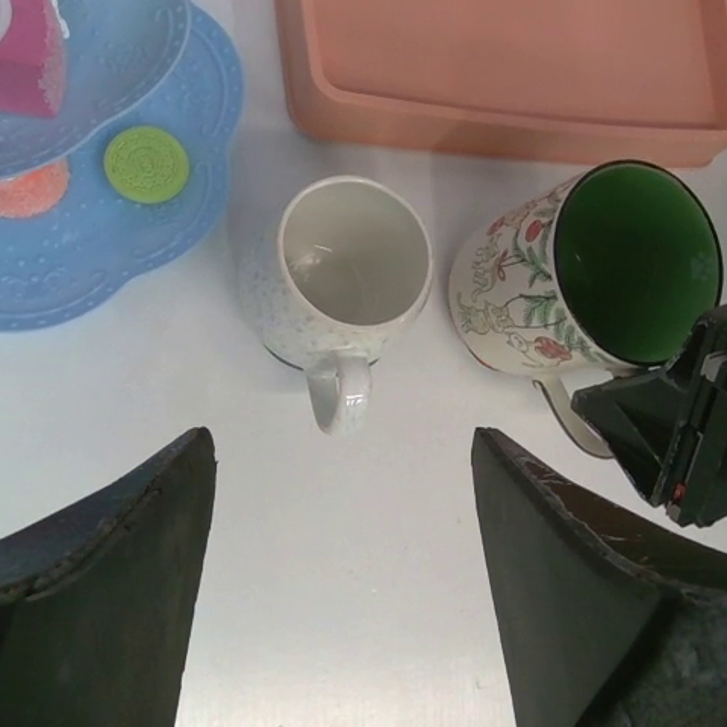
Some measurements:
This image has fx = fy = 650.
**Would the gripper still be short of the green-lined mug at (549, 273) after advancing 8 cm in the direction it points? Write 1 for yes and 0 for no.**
1

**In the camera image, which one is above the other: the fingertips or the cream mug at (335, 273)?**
In the camera image, the cream mug at (335, 273) is above the fingertips.

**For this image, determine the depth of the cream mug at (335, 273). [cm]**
The estimated depth of the cream mug at (335, 273) from the camera is 38.6 cm.

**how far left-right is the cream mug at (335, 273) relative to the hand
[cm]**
To line the gripper up with the cream mug at (335, 273), it needs to move 0.6 cm to the left.

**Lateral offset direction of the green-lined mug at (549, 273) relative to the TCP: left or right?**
Aligning the TCP with the green-lined mug at (549, 273) requires a shift to the right.

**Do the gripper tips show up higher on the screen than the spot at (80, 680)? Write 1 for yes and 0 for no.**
1.

